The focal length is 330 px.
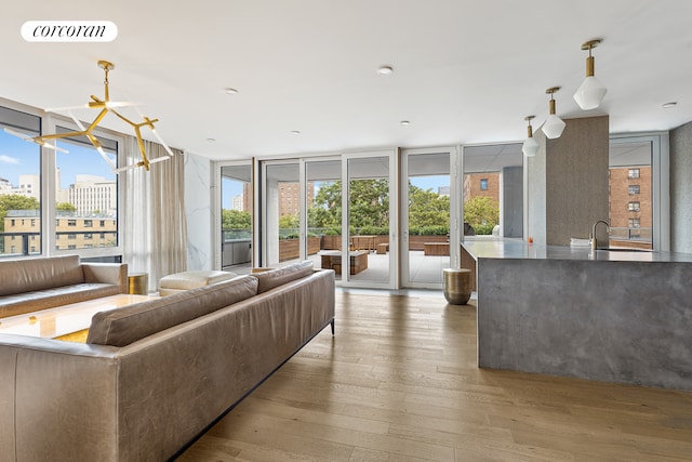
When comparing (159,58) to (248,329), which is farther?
(159,58)

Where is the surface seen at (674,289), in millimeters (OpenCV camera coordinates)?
(2258, 402, 2252)

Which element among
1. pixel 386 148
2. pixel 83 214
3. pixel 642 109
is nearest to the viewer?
pixel 642 109

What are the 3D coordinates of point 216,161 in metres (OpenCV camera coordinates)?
(-2.75, -1.47, 6.97)

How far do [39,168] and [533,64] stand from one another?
5.57 metres

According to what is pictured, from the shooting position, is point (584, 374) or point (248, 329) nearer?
point (248, 329)

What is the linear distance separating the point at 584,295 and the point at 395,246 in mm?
3468

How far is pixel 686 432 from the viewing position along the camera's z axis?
176 centimetres

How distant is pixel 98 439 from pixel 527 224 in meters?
5.72

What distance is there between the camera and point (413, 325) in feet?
12.1

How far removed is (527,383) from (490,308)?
1.84ft

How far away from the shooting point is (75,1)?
196cm

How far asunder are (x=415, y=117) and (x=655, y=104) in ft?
8.61

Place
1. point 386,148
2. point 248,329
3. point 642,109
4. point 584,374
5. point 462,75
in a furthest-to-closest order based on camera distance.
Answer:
1. point 386,148
2. point 642,109
3. point 462,75
4. point 584,374
5. point 248,329

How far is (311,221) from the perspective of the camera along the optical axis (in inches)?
250

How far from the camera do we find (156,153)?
5559 mm

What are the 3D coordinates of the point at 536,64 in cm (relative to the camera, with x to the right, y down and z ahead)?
(159, -139, 272)

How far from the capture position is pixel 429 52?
2.55 meters

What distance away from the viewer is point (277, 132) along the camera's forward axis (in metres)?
4.85

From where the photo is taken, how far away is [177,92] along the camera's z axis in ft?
10.9

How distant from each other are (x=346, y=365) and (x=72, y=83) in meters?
3.62

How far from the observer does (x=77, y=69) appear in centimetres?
282

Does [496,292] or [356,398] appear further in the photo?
[496,292]
